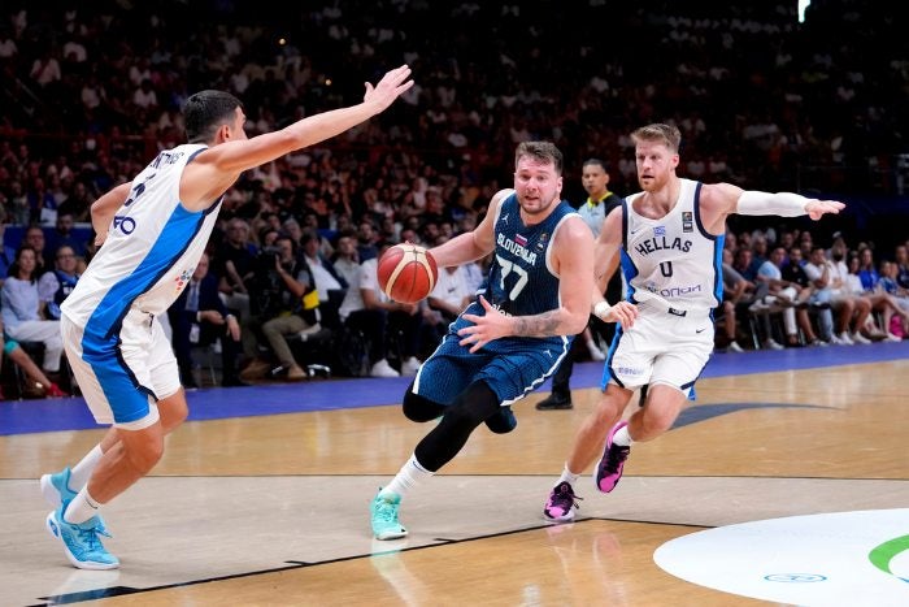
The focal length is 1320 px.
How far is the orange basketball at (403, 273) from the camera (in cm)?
564.1
